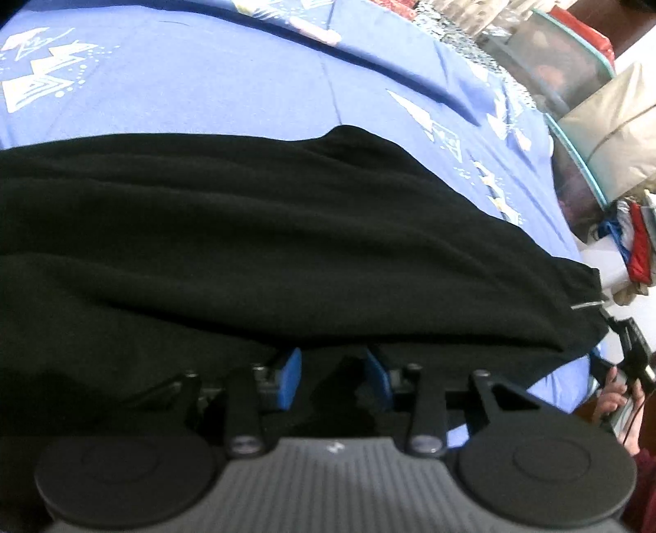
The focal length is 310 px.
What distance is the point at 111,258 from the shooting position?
0.119 metres

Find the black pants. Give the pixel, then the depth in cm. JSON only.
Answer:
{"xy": [267, 229], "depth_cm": 15.6}

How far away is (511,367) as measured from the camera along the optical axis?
199mm

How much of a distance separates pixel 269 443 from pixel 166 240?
0.114m

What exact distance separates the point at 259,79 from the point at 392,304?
0.256 meters

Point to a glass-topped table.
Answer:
(574, 82)

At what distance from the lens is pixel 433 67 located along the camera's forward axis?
0.438 metres

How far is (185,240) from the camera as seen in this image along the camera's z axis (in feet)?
0.452

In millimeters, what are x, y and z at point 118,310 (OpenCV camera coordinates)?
(-98, 11, 115)

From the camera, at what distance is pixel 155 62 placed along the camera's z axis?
7.56 inches

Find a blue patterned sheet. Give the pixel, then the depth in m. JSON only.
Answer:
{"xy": [204, 82], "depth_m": 0.212}

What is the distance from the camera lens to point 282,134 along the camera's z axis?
0.751 ft

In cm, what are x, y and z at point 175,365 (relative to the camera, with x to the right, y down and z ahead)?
(-6.8, 3.4, 11.6)

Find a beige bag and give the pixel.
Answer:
(615,127)

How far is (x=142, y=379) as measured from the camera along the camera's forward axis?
10.6 cm

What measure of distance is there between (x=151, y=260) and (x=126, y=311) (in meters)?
0.027

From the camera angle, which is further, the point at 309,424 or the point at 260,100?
the point at 260,100

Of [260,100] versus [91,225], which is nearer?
[91,225]

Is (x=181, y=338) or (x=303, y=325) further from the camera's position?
(x=303, y=325)

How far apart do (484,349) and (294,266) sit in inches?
5.65

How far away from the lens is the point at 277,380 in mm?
99
